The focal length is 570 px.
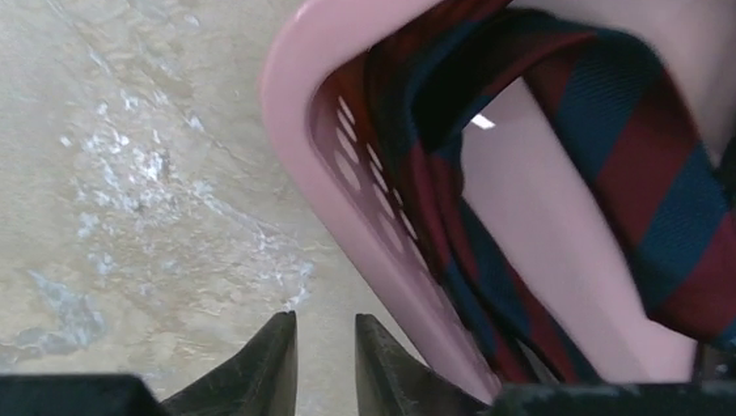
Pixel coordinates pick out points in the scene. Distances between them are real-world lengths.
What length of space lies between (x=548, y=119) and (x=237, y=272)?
4.36 inches

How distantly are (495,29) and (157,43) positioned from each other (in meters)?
0.097

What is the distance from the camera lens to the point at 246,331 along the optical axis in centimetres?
19.9

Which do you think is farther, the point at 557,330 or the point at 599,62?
the point at 557,330

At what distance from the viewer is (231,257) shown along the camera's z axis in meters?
0.187

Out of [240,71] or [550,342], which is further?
[550,342]

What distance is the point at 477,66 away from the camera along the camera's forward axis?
15.7cm

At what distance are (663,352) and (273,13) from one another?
0.178 m

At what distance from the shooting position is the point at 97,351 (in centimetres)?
19.8

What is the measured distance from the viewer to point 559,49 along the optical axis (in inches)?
6.06

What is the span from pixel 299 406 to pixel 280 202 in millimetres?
82

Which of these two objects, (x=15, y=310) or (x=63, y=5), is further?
(x=15, y=310)

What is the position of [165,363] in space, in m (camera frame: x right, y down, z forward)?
(-0.072, 0.055, 0.202)

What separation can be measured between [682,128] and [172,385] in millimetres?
187

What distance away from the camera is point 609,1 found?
0.540 feet

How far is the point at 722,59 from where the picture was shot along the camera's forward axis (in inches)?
6.84

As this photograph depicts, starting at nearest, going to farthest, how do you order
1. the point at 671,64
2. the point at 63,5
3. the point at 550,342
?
1. the point at 63,5
2. the point at 671,64
3. the point at 550,342

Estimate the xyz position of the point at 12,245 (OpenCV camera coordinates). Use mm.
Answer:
(-117, 12, 180)

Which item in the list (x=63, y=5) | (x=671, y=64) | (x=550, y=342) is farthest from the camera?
(x=550, y=342)

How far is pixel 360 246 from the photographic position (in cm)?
11.1

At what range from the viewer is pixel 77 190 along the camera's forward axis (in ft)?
0.572

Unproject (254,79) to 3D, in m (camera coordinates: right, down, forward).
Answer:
(-0.034, -0.038, 0.165)

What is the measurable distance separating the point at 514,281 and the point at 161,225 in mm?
117
